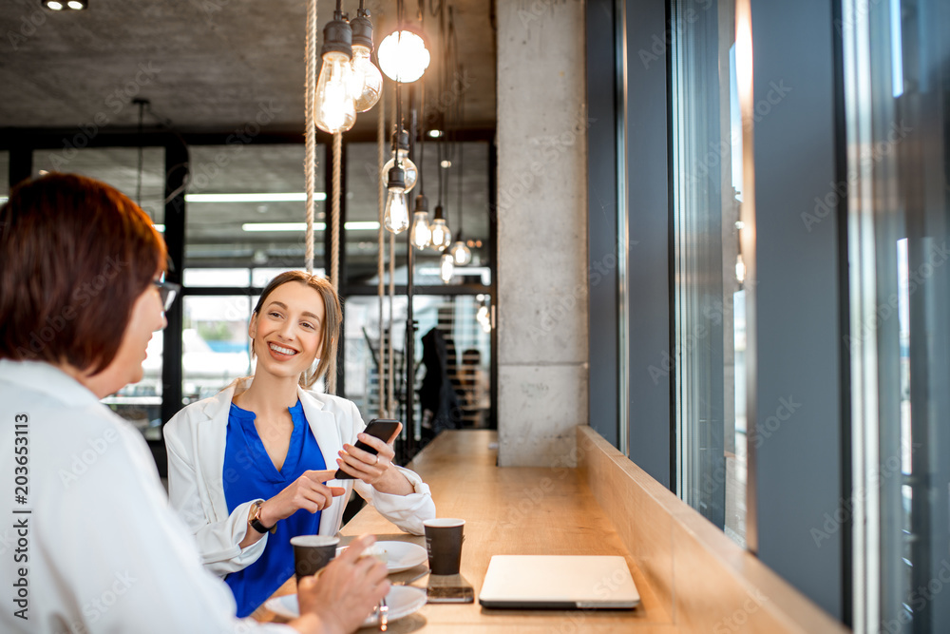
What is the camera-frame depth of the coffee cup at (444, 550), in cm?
134.4
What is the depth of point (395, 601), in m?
1.125
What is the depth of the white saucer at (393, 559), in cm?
146.0
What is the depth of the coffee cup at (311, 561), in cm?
122.6
